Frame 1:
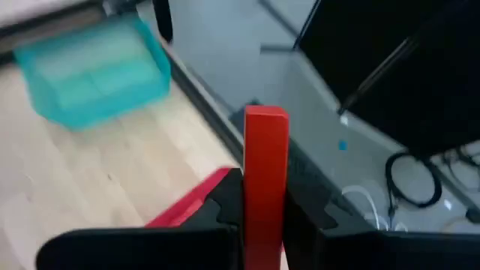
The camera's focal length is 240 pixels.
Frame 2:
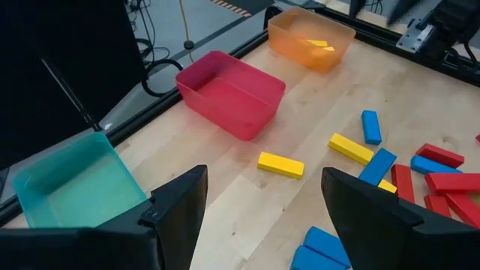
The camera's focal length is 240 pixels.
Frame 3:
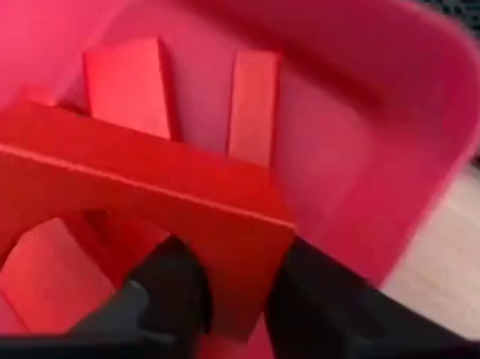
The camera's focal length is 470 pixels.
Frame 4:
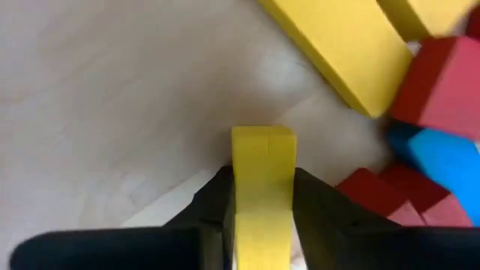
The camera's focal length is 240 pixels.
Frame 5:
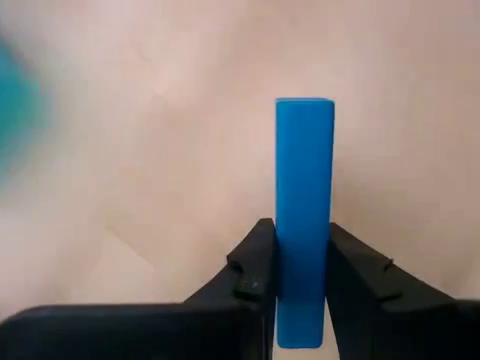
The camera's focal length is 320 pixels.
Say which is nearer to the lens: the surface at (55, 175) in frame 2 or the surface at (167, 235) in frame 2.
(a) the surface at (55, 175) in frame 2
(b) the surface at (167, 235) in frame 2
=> b
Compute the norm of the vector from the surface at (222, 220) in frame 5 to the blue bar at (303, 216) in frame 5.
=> 0.4 ft.
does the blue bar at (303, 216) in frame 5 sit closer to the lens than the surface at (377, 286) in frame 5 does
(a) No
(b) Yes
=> a
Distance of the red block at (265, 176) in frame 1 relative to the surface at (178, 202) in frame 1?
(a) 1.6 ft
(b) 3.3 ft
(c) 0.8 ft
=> c
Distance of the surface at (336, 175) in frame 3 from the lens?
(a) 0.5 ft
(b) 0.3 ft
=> a
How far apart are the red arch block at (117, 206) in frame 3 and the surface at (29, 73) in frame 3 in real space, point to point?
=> 0.3 ft.
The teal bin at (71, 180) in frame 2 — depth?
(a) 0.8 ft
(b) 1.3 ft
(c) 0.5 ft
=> b
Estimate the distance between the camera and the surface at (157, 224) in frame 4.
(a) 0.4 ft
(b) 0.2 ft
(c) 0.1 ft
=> a
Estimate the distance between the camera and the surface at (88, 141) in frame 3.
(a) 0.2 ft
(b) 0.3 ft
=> b
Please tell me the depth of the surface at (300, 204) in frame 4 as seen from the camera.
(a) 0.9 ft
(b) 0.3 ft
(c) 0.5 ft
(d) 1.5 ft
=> b
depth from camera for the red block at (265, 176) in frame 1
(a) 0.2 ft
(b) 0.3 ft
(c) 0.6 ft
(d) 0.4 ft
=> b
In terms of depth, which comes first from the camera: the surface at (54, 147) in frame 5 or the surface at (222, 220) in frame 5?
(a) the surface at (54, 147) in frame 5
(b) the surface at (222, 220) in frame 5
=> b
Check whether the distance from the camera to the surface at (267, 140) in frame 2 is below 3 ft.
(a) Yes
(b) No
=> a
